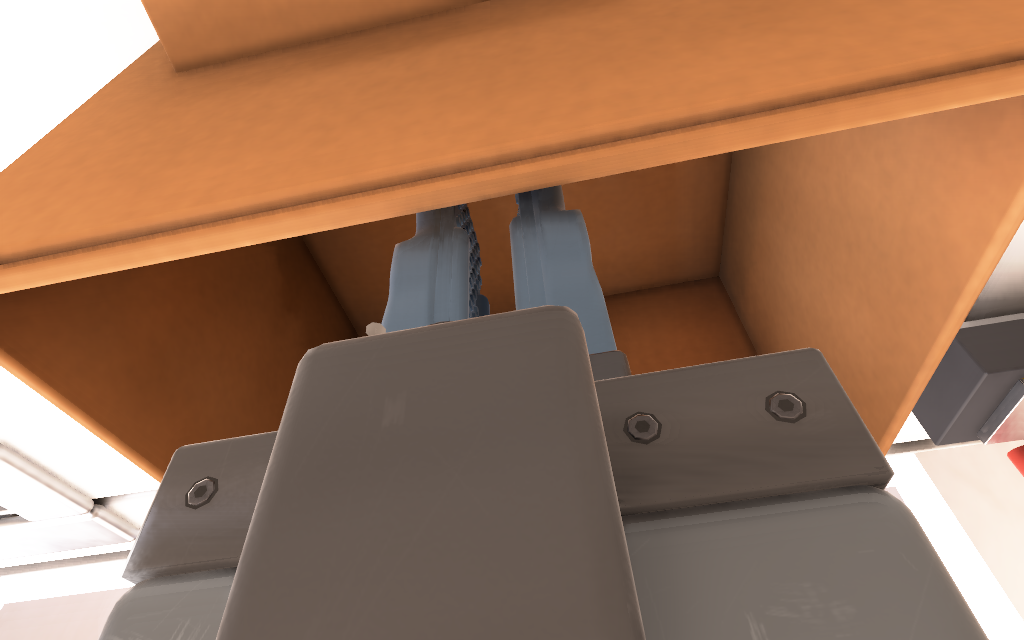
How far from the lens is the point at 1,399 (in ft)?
1.429

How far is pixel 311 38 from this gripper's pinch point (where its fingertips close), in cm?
9.9

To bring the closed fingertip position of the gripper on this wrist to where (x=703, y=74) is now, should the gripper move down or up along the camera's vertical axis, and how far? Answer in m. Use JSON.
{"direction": "up", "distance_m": 0.020}

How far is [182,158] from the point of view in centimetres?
13.8

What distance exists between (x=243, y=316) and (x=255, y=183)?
0.518 ft

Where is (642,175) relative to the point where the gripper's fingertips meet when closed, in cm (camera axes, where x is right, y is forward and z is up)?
(8.1, 15.9, 5.1)

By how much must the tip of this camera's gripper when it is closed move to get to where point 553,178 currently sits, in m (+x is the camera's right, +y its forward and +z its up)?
(0.013, -0.044, -0.004)

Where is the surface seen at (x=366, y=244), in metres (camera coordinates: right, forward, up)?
(-0.091, 0.338, 0.047)

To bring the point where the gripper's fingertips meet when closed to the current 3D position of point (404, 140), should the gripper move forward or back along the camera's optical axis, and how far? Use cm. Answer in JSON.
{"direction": "back", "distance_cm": 3.4}

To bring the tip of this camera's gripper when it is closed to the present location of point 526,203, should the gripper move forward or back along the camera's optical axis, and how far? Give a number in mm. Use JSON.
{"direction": "back", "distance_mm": 27}

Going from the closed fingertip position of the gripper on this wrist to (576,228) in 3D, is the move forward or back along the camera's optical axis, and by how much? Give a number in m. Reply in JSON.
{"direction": "back", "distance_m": 0.039}

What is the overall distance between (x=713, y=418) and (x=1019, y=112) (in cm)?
12.1

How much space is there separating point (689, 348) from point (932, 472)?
7.838 feet

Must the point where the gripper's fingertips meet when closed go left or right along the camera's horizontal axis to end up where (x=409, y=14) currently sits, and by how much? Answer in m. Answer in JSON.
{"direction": "left", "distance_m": 0.031}

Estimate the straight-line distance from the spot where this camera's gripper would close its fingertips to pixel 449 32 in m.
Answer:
0.060

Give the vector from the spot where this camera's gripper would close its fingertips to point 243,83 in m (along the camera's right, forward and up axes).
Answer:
(-0.081, 0.017, 0.042)

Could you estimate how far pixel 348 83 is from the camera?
0.503ft

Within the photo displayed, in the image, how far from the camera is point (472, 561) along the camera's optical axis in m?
0.039

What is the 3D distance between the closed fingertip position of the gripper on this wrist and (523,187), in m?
0.044

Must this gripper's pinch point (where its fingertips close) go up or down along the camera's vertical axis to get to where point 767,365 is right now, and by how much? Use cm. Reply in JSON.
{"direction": "down", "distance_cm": 3.9}
